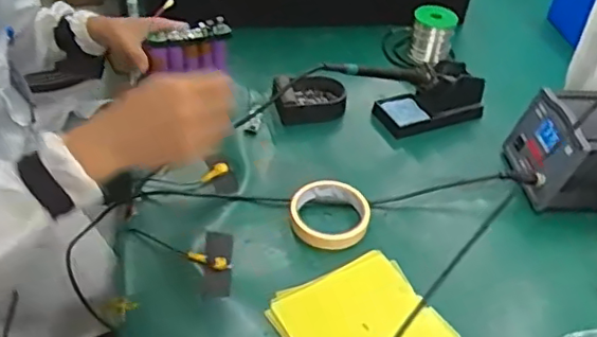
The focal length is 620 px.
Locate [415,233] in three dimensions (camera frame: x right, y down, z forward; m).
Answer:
(0.137, 0.076, 0.724)

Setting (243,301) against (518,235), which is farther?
(518,235)

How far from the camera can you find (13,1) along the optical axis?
2.899 feet

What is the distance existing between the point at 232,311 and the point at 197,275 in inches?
2.17

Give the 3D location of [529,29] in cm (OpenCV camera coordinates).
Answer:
(43.9, -26.4, 117.2)

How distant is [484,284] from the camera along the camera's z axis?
75.0 cm

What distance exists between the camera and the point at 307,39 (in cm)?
102.0

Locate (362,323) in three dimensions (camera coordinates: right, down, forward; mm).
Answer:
(64, 154, 614)

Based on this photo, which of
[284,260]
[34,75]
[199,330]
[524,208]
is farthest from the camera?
[34,75]

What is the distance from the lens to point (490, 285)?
2.451 ft

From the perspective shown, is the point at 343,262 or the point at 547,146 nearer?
the point at 343,262

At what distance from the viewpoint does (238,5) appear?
100.2 centimetres

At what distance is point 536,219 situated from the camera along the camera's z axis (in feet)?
2.448

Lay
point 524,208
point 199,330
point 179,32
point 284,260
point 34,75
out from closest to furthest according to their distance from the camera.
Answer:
point 199,330 → point 284,260 → point 524,208 → point 179,32 → point 34,75

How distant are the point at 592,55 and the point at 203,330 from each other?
0.577 metres

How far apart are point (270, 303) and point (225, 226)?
0.392ft

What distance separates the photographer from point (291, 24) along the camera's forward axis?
1.041 metres

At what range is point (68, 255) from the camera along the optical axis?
0.816 m

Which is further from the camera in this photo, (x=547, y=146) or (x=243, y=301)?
(x=547, y=146)

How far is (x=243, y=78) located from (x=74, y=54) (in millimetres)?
262

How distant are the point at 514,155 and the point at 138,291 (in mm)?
501

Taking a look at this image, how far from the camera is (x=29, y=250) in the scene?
83.4 cm

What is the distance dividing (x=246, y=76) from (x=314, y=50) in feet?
0.539
